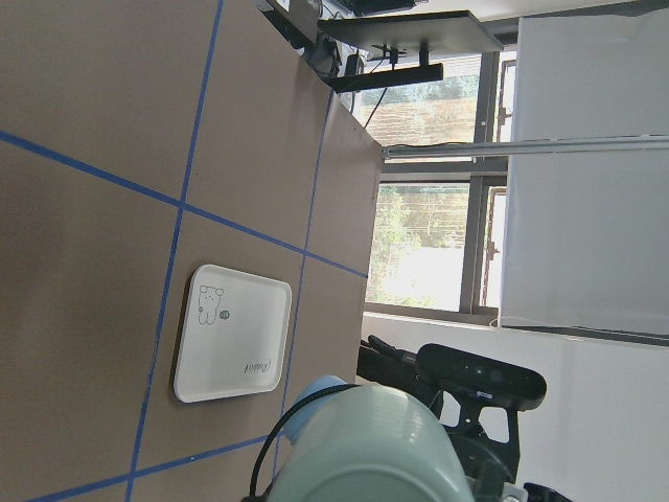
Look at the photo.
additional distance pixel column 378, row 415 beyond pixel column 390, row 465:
1.2 in.
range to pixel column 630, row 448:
76.7 in.
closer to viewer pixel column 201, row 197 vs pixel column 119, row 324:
Pixel column 119, row 324.
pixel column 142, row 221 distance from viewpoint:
26.7 in.
